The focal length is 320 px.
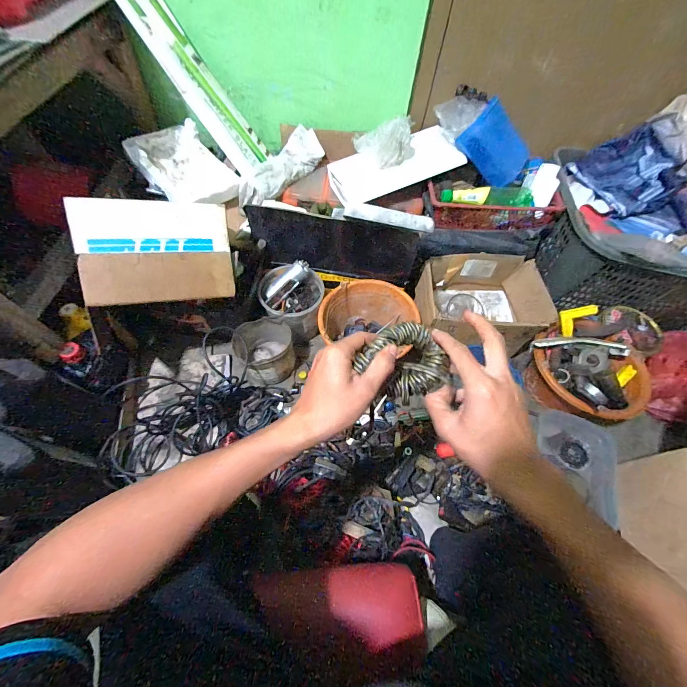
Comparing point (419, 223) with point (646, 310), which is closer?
point (419, 223)

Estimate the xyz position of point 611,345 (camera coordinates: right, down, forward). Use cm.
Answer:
(61.8, 0.5, 74.6)

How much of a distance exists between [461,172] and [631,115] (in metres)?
0.462

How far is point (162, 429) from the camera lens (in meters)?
0.751

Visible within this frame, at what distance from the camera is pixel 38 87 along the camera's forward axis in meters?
0.586

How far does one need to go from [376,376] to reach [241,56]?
939mm

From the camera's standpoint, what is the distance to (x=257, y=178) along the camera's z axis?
827 millimetres

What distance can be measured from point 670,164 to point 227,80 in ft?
3.789

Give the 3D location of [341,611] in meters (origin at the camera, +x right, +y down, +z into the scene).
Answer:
(-0.004, 0.409, 0.491)

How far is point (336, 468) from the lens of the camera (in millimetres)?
704

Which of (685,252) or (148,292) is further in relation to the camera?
(685,252)

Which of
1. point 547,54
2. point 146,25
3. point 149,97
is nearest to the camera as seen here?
point 146,25

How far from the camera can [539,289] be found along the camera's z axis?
83.5 centimetres

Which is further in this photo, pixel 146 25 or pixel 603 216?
pixel 603 216

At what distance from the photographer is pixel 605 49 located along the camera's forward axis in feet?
2.491

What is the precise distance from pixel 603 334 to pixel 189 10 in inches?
49.02

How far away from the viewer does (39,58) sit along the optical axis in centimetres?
57.1

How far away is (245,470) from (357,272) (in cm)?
68.4

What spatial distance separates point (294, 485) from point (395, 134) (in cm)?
83.1

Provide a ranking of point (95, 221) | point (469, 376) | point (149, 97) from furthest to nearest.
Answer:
point (149, 97)
point (95, 221)
point (469, 376)

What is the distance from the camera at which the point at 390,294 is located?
88.1 centimetres

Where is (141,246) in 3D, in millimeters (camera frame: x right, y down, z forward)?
(-385, -185, 595)

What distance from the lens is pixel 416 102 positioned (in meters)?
0.844
